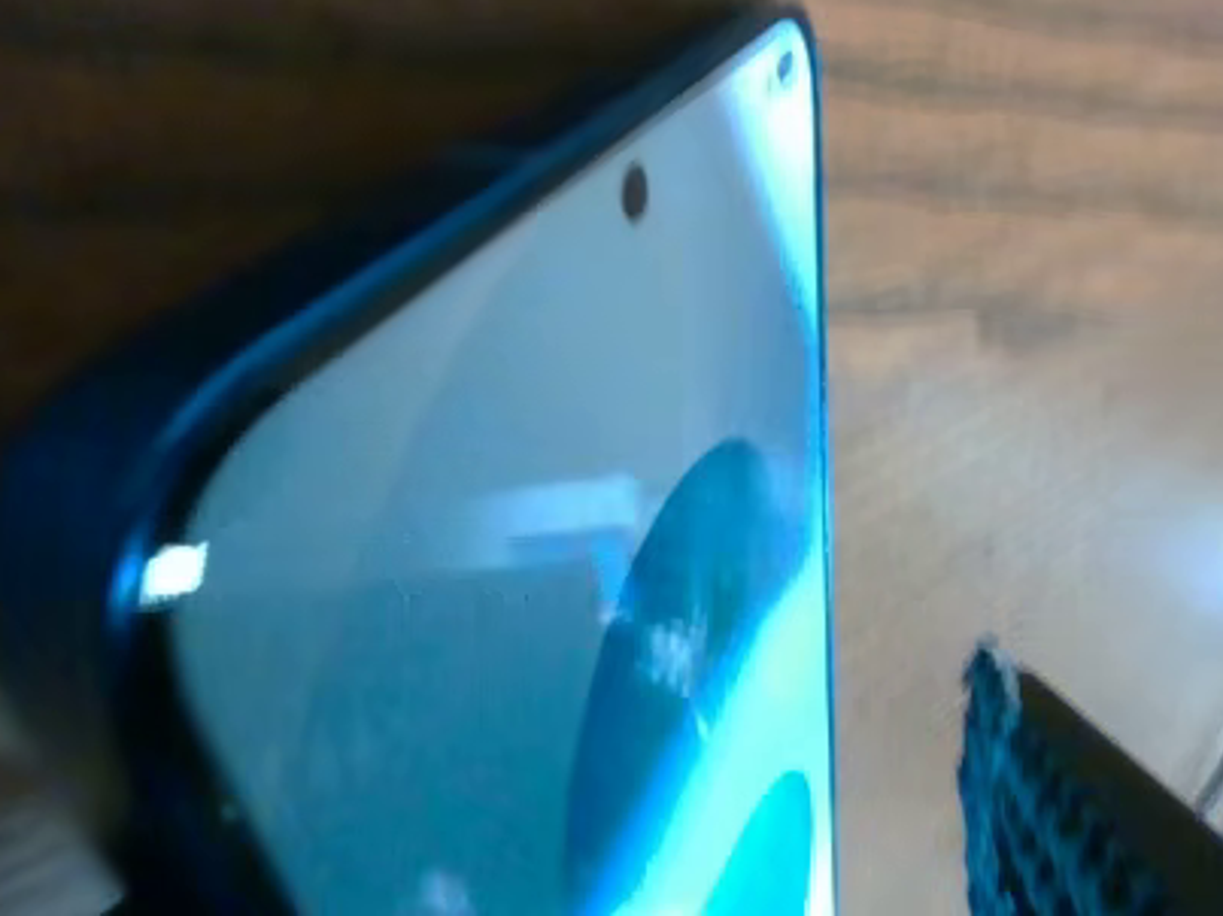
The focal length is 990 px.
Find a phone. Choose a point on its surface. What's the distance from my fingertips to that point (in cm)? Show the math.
Where the fingertips would meet: pixel (729, 720), depth ~ 9.5 cm
Phone: pixel (405, 535), depth ~ 6.3 cm
Forward = object depth - fingertip depth = 6.3 - 9.5 = -3.2 cm
Right of the fingertips ~ -2.0 cm
Down from the fingertips ~ -2.3 cm
Total distance = sqrt(forward**2 + right**2 + down**2) = sqrt((-3.2)**2 + (-2.0)**2 + (-2.3)**2) = 4.4 cm
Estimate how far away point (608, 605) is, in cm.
8.0
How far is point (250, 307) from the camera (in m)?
0.062
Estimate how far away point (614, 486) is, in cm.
7.8
